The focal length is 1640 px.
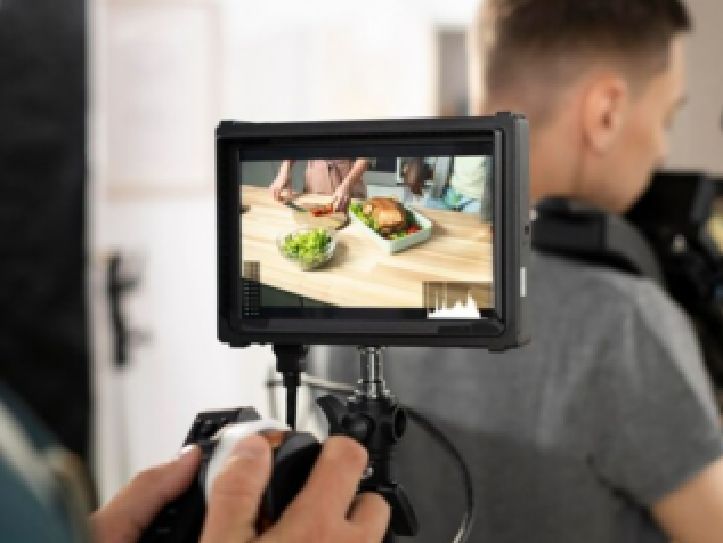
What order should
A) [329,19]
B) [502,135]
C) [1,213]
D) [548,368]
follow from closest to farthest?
[502,135], [548,368], [1,213], [329,19]

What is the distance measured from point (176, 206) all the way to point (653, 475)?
2064 mm

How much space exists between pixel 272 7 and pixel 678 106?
2030 millimetres

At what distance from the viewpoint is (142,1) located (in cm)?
296

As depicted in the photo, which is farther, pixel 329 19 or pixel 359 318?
pixel 329 19

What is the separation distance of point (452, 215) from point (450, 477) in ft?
0.97

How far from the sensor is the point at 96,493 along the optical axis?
2632 millimetres

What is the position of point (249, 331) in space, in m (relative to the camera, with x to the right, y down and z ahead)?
(-0.05, 0.03, 0.71)

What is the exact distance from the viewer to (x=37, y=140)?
2.71 m

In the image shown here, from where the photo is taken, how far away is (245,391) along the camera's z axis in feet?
2.93

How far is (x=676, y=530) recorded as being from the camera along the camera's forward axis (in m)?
1.06

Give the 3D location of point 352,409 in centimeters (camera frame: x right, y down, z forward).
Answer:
(0, 6, 72)

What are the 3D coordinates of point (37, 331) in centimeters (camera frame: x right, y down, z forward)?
(-53, 10, 271)

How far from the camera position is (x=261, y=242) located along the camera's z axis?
2.33 feet

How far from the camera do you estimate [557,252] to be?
104cm

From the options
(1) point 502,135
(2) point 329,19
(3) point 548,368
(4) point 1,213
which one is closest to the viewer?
(1) point 502,135

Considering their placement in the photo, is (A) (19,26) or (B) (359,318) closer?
(B) (359,318)

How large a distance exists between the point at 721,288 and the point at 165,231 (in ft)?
6.20

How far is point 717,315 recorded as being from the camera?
121 cm

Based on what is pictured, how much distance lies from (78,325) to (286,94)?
2.18 ft

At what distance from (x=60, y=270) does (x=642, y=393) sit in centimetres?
183

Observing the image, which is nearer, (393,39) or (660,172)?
(660,172)

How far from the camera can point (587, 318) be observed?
3.40ft
